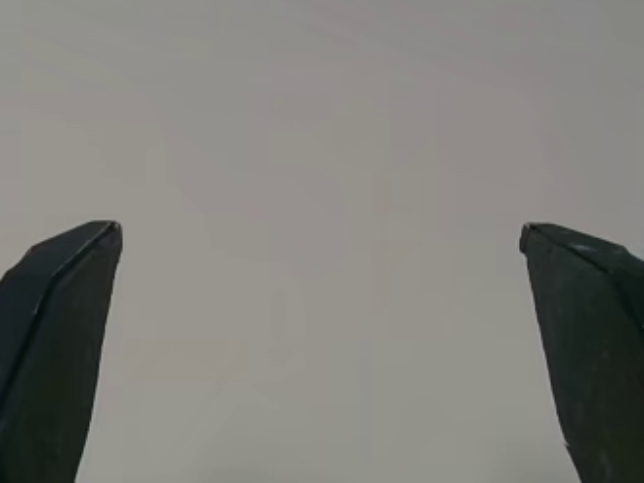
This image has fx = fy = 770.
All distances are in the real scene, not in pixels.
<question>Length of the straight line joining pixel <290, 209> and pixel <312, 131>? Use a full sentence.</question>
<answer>In the real scene, pixel <290, 209> and pixel <312, 131> are separated by 62 millimetres, point to point.</answer>
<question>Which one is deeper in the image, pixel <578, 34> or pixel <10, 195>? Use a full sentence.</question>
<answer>Out of pixel <10, 195> and pixel <578, 34>, the one further from the camera is pixel <578, 34>.</answer>
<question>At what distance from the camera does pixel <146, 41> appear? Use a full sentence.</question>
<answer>The depth of pixel <146, 41> is 411 millimetres.</answer>
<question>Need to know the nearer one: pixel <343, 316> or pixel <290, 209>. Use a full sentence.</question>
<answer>Of the two, pixel <343, 316> and pixel <290, 209>, the one nearest the camera is pixel <343, 316>.</answer>
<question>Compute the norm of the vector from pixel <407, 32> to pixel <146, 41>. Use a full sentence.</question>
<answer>The distance of pixel <407, 32> from pixel <146, 41> is about 152 millimetres.</answer>
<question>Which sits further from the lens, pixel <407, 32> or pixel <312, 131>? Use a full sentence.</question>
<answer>Checking pixel <312, 131> against pixel <407, 32>, the farther from the camera turns out to be pixel <407, 32>.</answer>
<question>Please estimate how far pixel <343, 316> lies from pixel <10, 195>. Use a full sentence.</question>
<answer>The Euclidean distance from pixel <343, 316> to pixel <10, 195> measures 139 millimetres.</answer>
